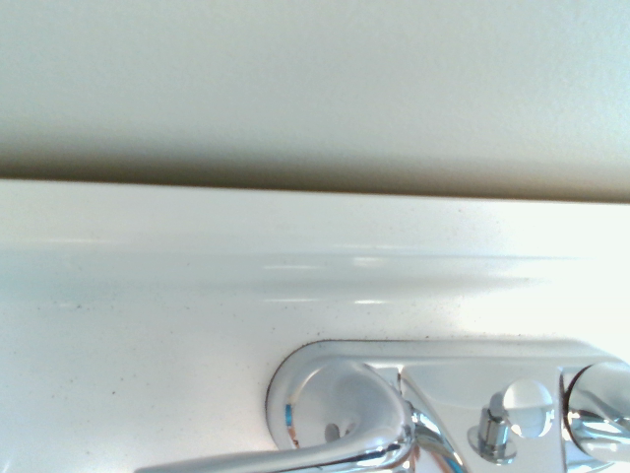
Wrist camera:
Which lies at the greater depth: pixel (153, 394) or pixel (479, 189)?
pixel (479, 189)
If I'm looking through this camera, how far away is pixel (616, 323)? Give it in mm. Digits only.
245
Quick one: how much further out is pixel (612, 318) than pixel (164, 456)? Give it in mm. Digits only.
46
Pixel (132, 411) and pixel (613, 331): which of them is farther from the lens?
pixel (613, 331)
How far would I have to move to get from pixel (612, 318) to pixel (479, 189) in a straight line? Give it in mm. Digits only.
75
